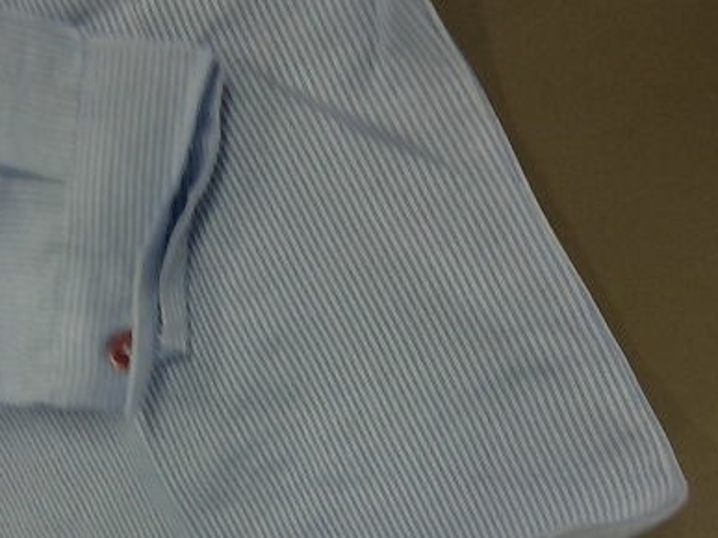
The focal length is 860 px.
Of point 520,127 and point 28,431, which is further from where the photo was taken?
point 28,431

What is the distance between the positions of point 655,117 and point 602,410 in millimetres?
86

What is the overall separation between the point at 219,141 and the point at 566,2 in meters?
0.107

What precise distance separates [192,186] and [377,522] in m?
0.125

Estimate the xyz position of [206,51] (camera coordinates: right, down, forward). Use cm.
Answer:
(-4.6, -6.6, 25.5)

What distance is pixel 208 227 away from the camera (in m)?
0.268

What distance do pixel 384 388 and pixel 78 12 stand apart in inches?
5.92

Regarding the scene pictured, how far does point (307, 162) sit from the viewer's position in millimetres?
260

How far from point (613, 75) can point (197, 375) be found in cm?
15.6

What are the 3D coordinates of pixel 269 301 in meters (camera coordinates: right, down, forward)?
(-0.028, 0.010, 0.271)

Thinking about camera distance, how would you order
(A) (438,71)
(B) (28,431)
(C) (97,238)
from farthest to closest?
(B) (28,431) > (C) (97,238) > (A) (438,71)

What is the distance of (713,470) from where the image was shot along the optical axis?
26.6 centimetres

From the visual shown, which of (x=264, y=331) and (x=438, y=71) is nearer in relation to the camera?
(x=438, y=71)

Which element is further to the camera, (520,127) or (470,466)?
(470,466)

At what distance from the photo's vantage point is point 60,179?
0.876ft

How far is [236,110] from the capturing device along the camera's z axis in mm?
258

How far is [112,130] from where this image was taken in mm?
262

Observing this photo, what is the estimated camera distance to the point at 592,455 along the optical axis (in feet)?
0.875

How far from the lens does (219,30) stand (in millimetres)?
253

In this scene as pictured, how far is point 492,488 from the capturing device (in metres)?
0.275

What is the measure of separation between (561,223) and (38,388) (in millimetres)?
181

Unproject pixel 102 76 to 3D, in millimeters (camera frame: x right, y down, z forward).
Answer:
(-79, -59, 258)

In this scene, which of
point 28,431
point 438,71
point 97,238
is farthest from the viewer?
point 28,431
